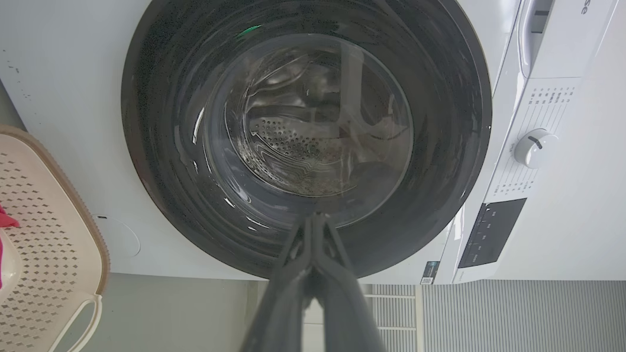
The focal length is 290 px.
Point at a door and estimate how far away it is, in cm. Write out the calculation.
Position in the image: (165, 118)
Edge pixels: (126, 139), (487, 139)
Span in the image = 487 − 126 = 361 px
Actual span ≈ 49.2 cm
Depth = focal length × actual span ÷ span in the image = 290 × 49.2 ÷ 361 = 39.5 cm
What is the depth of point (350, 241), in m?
0.500
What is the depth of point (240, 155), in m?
0.497
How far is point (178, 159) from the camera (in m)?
0.424
